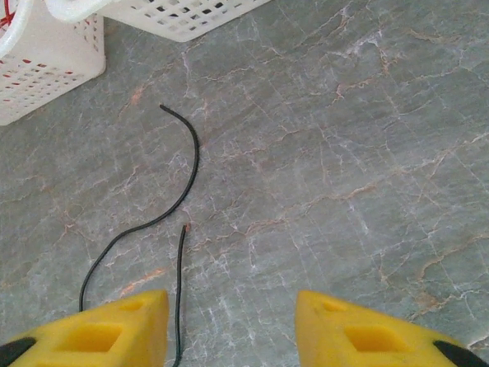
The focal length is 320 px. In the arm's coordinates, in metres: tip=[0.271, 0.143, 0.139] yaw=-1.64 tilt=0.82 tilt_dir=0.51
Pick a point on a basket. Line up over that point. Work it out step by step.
Basket: at (44, 55)
Where the gripper would land: (335, 276)
Offset right in the picture ≈ -0.213 m
Offset up in the picture ≈ 0.180 m
Picture right, in the arm's axes = (cos(yaw), sin(yaw)) = (cos(-1.64), sin(-1.64)) = (-0.069, -0.998)
Picture up, in the arm's axes = (-sin(yaw), cos(yaw)) = (0.998, -0.069)
Move = offset right * picture right + offset up * picture up = -0.213 * (-0.069, -0.998) + 0.180 * (0.998, -0.069) = (0.194, 0.200) m
Goal = tip + move = (0.271, 0.143) + (0.194, 0.200) = (0.465, 0.343) m
Length of the move = sqrt(0.194^2 + 0.200^2) = 0.279 m
Lined up before moving (within 0.02 m)? 0.279 >= 0.02, so no
